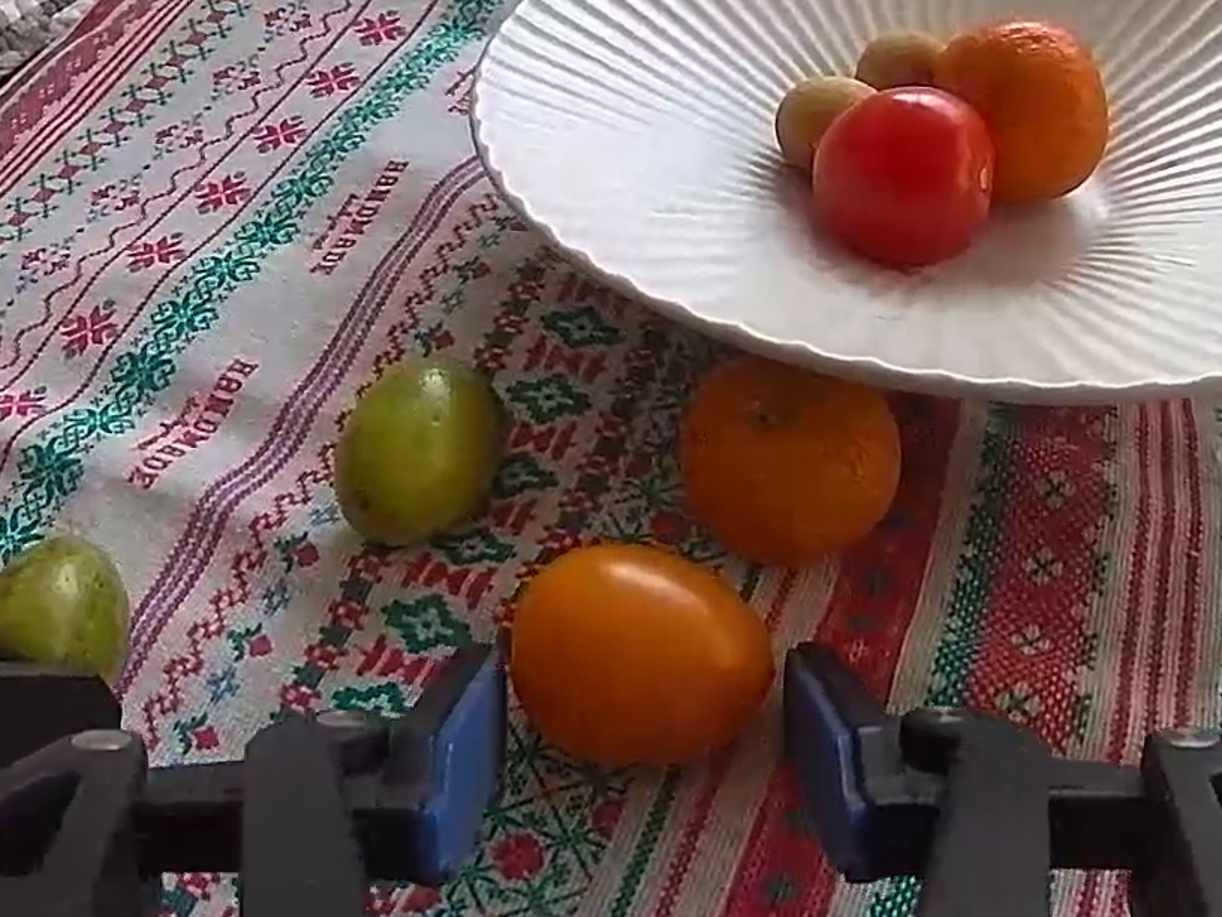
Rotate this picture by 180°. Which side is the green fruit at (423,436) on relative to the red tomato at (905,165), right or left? Right
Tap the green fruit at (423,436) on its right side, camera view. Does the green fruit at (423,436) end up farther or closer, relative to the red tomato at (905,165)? Farther
